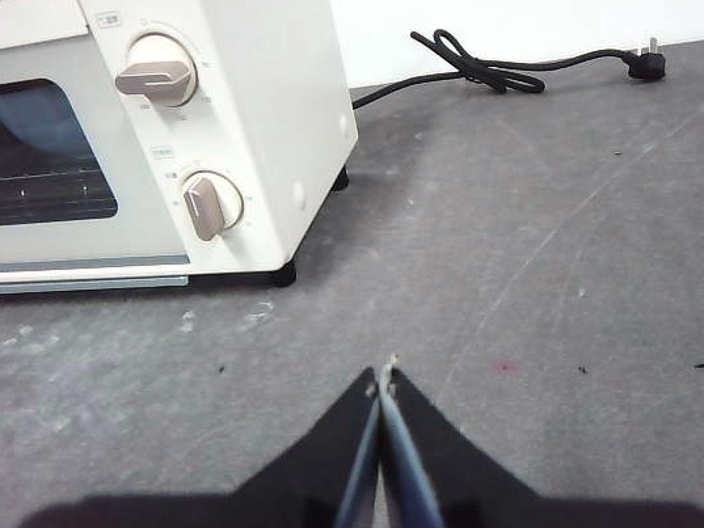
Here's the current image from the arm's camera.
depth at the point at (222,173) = 0.334 m
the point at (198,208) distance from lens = 0.330 m
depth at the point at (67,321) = 0.417 m
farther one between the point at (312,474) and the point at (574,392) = the point at (574,392)
